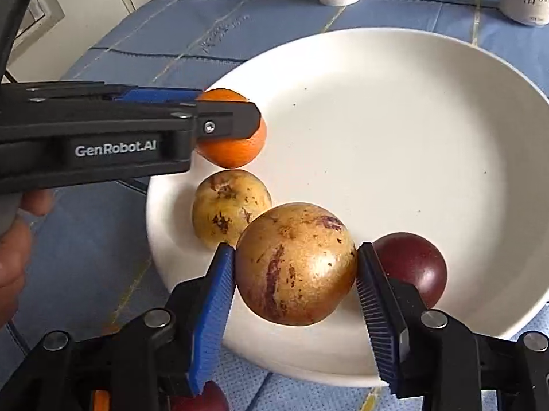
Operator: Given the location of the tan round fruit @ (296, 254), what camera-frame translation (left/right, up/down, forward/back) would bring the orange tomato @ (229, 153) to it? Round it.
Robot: Right by 0.03 meters, down by 0.03 meters, back by 0.07 meters.
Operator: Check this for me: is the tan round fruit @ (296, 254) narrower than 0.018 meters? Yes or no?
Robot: No.
